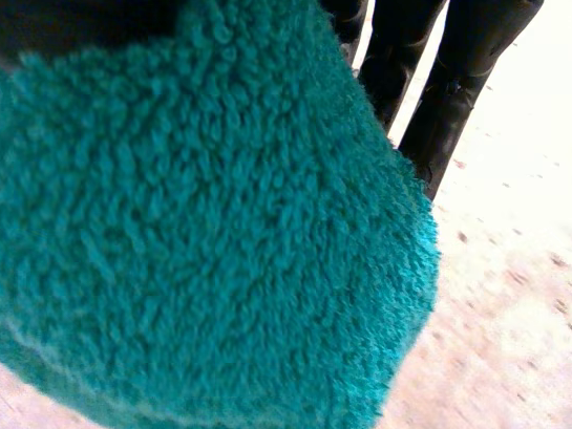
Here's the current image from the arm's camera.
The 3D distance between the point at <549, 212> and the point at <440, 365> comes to 249 millimetres.
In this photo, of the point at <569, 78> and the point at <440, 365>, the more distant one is the point at <569, 78>.
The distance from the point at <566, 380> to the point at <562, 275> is 118 millimetres.
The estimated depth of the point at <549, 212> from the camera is 520 millimetres.
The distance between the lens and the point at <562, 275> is 478 millimetres.
